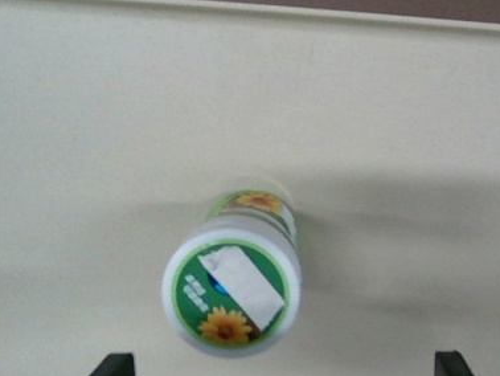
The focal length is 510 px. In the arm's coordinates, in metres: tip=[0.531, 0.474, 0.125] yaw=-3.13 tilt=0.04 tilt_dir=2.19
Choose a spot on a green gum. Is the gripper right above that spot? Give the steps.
Green gum: at (232, 289)
Where the gripper would land: (292, 297)
Error right in the image: about -0.023 m
Error up in the image: about 0.004 m
Image right, in the arm's axes = (cos(yaw), sin(yaw)) = (cos(-3.13), sin(-3.13)) = (-1.000, -0.012)
Image up, in the arm's axes = (-sin(yaw), cos(yaw)) = (0.012, -1.000)
Move = error right * image right + error up * image up = -0.023 * (-1.000, -0.012) + 0.004 * (0.012, -1.000) = (0.023, -0.004) m
New position = tip + move = (0.531, 0.474) + (0.023, -0.004) = (0.554, 0.470) m
Distance to move = sqrt(0.023^2 + (-0.004)^2) = 0.023 m
Lined up (within 0.02 m)? 0.023 >= 0.02, so no
